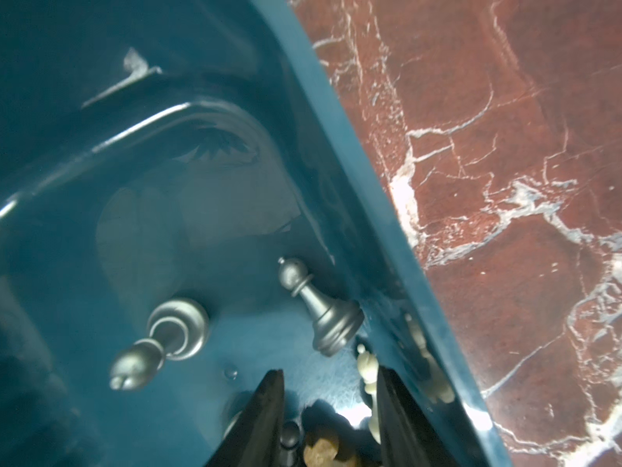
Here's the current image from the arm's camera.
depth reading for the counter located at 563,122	11.7 cm.
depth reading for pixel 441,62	11.6 cm.
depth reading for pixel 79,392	12.4 cm.
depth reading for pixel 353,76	11.6 cm.
